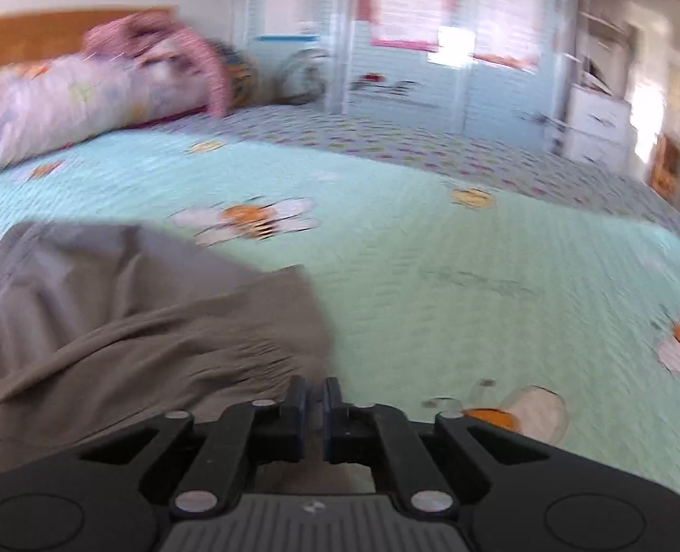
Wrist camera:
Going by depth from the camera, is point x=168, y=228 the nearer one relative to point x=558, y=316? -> No
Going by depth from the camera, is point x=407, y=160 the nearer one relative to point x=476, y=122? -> Yes
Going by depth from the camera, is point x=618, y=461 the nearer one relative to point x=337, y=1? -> Yes
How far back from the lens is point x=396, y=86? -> Depth: 213.5 cm.
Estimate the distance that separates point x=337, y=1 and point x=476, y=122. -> I get 109.9 cm.
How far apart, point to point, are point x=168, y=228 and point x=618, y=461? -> Best guess: 51.5 cm.
